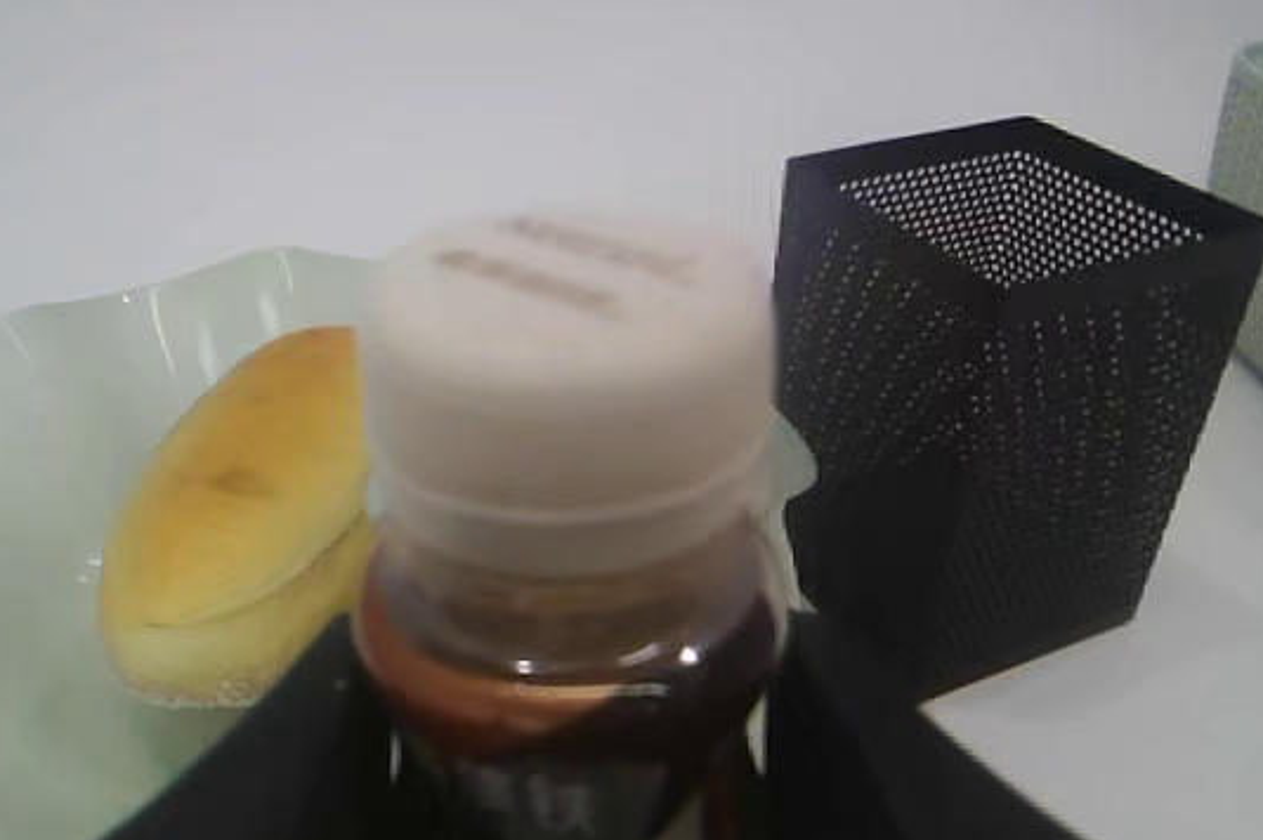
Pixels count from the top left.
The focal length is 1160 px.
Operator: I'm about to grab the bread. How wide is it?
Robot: About 47 millimeters
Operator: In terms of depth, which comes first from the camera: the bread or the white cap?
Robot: The white cap
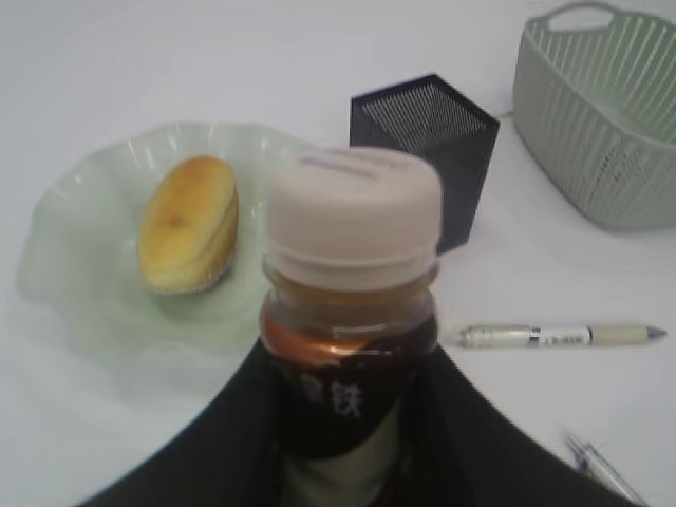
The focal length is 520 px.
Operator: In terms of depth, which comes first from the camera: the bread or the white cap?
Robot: The white cap
